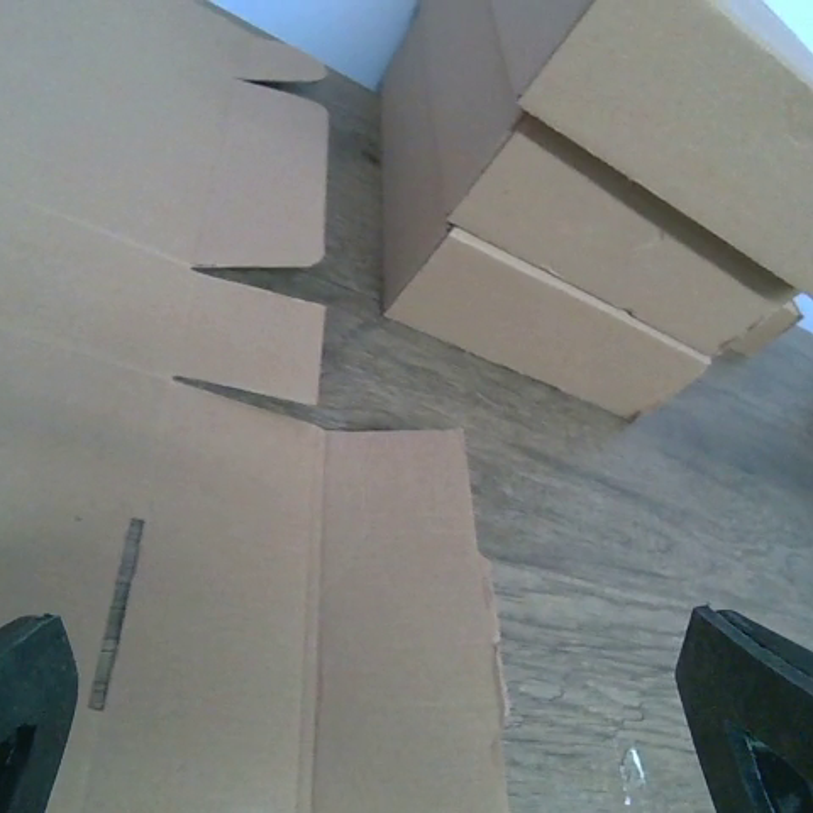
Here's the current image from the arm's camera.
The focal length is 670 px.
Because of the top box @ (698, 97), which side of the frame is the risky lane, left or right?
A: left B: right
B
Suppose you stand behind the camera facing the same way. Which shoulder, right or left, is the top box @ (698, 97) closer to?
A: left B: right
B
